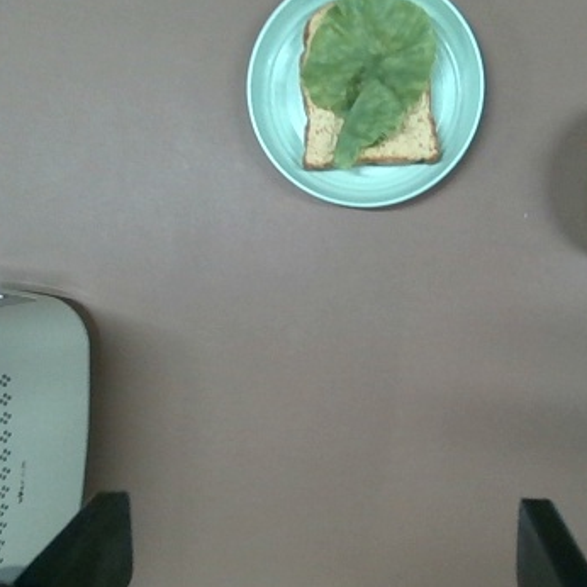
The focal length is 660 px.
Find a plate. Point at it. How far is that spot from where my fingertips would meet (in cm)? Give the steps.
Where the fingertips would meet: pixel (325, 534), depth ≈ 16.4 cm
Plate: pixel (277, 109), depth ≈ 56.8 cm
Forward = object depth − fingertip depth = 56.8 − 16.4 = 40.4 cm
Right of the fingertips ≈ -6.7 cm
Down from the fingertips ≈ -21.5 cm
Straight-line distance = √(forward² + right² + down²) = √(40.4² + (-6.7)² + (-21.5)²) = 46.3 cm
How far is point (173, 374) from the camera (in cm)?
59.6
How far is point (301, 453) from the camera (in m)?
0.595
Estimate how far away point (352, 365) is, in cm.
58.8
